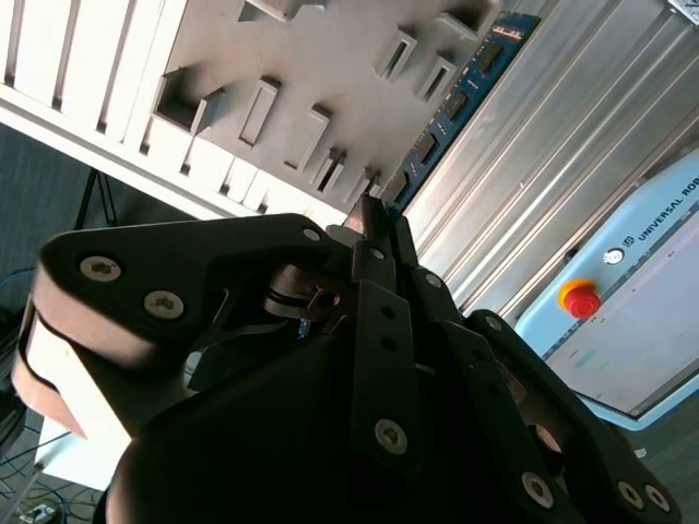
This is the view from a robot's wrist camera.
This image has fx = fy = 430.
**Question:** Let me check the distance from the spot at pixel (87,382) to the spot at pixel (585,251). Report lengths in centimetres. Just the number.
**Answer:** 41.7

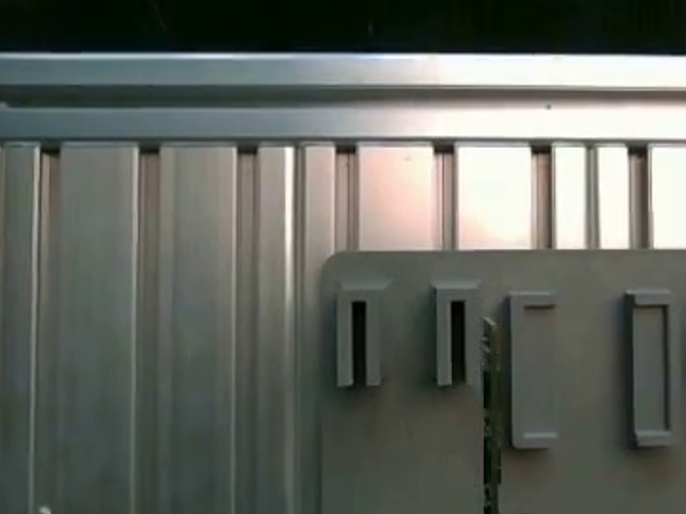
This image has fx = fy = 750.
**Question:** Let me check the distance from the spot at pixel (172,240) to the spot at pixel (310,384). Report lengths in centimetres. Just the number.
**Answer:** 8.0

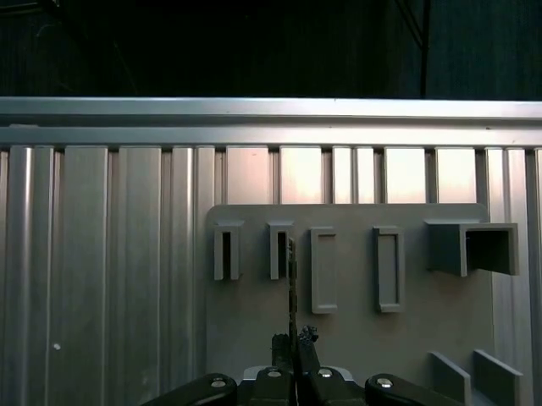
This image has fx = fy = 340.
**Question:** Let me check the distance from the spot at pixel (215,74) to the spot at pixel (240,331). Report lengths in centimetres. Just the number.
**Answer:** 102.3

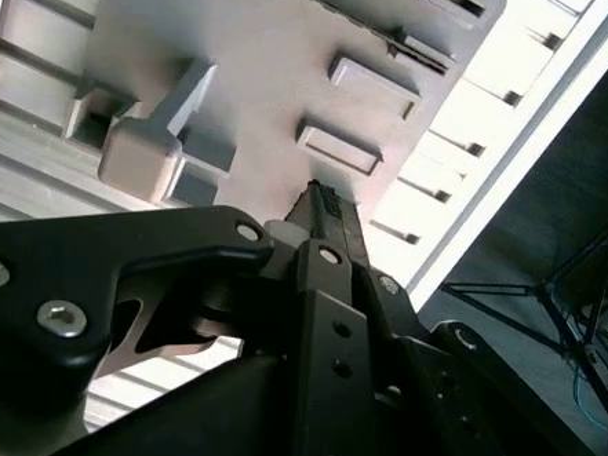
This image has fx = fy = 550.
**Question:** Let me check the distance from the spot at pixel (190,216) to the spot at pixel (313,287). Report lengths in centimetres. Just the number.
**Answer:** 2.9

